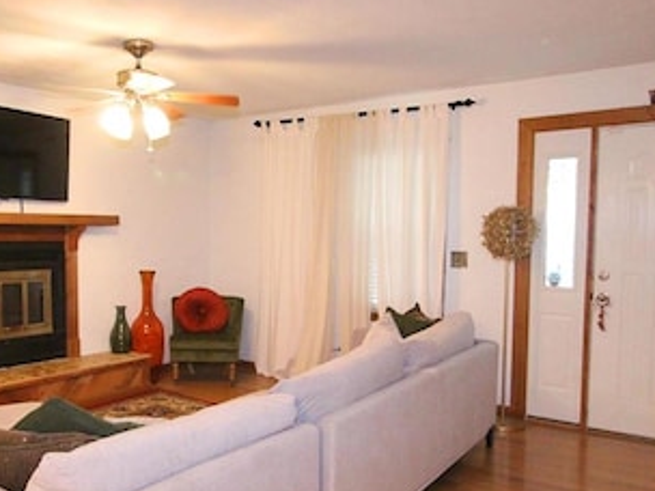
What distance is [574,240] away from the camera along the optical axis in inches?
186

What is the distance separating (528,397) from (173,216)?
134 inches

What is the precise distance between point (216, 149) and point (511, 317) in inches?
124

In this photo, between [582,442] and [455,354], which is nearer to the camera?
[455,354]

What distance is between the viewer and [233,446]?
2.00 metres

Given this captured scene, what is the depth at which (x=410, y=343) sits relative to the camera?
3.27 metres

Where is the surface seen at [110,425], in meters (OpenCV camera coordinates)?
(-0.71, 0.59, 1.99)

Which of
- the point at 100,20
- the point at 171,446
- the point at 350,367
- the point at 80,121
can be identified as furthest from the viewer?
the point at 80,121

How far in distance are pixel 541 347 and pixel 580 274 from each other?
0.58 metres

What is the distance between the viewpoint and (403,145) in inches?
205

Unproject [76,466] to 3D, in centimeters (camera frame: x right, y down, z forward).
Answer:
(-64, 56, 151)

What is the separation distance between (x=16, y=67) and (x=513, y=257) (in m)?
3.60

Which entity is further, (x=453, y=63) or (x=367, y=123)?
(x=367, y=123)

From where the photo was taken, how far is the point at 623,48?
4.13 m

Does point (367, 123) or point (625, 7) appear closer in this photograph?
point (625, 7)

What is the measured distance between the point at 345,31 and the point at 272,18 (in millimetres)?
454

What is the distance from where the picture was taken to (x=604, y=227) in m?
4.63

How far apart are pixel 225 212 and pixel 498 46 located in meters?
3.11

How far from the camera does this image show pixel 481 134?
5.02 metres

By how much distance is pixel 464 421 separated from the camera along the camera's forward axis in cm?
361

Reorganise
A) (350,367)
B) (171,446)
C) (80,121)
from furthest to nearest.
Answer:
(80,121), (350,367), (171,446)

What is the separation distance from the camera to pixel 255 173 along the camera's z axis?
19.8 feet

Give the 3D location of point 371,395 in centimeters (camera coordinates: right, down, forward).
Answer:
(18, 65, 277)
